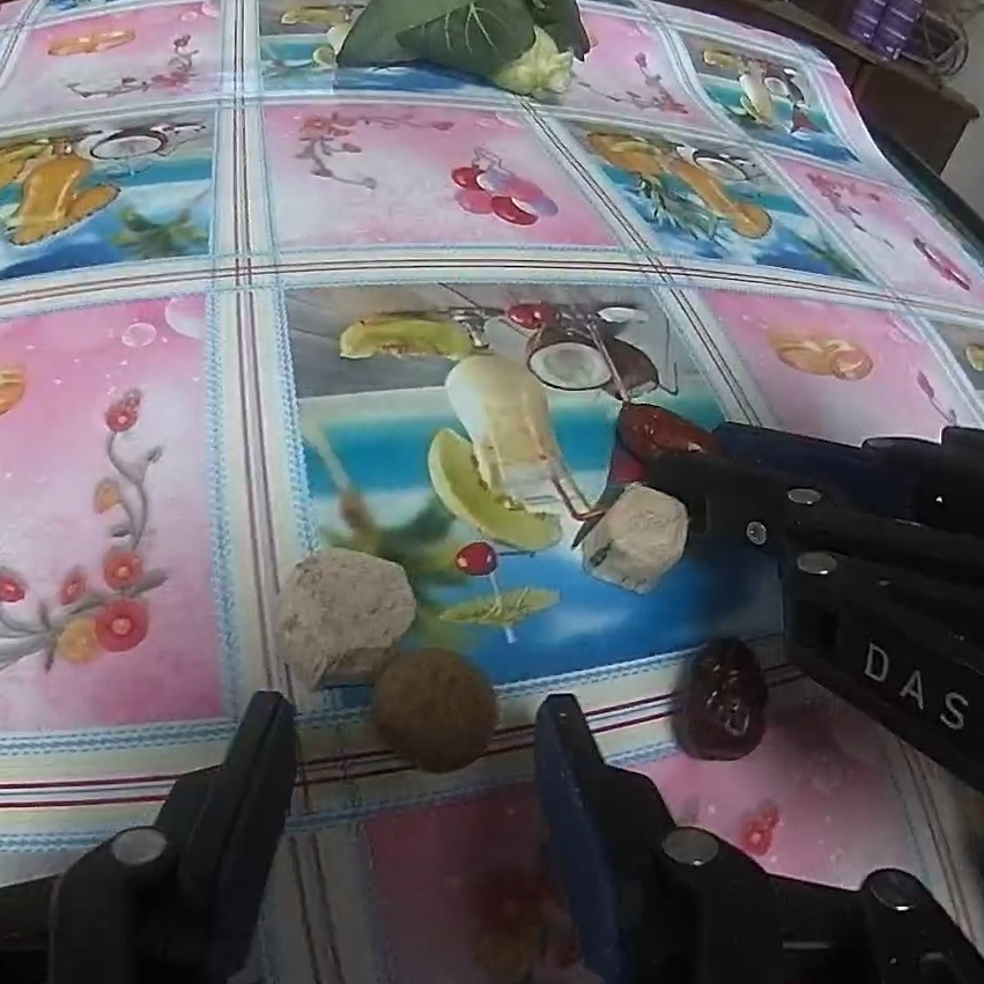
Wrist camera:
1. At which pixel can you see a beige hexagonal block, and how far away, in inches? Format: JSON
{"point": [342, 615], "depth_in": 5.0}
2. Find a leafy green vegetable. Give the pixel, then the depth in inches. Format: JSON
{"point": [480, 28], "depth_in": 11.8}
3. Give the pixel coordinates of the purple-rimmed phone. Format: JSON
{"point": null}
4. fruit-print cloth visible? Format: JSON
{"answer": true}
